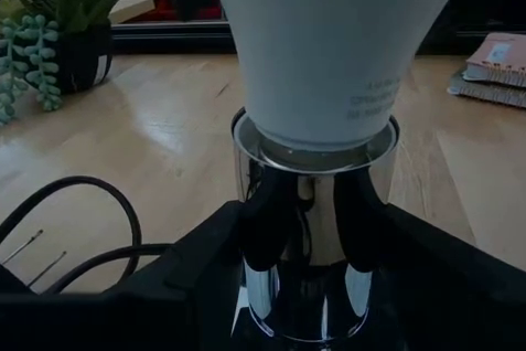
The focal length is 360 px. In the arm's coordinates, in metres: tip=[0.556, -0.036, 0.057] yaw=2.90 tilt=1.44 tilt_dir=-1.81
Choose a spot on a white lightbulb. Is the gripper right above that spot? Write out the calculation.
White lightbulb: at (333, 13)
Going straight down, the gripper lands at: (307, 315)
Error right in the image ≈ 0.001 m
Error up in the image ≈ -0.025 m (as if seen from straight overhead; perspective puts the point's pixel above the landing spot)
Image right, in the arm's axes = (cos(yaw), sin(yaw)) = (cos(2.90), sin(2.90)) = (-0.971, 0.239)
Image up, in the arm's axes = (-sin(yaw), cos(yaw)) = (-0.239, -0.971)
Move = error right × image right + error up × image up = 0.001 × (-0.971, 0.239) + (-0.025) × (-0.239, -0.971) = (0.005, 0.025) m
Target = tip + move = (0.556, -0.036) + (0.005, 0.025) = (0.561, -0.011) m
Distance to move = √(0.005² + 0.025²) = 0.025 m
Lined up (within 0.02 m)? 0.025 ≥ 0.02, so no
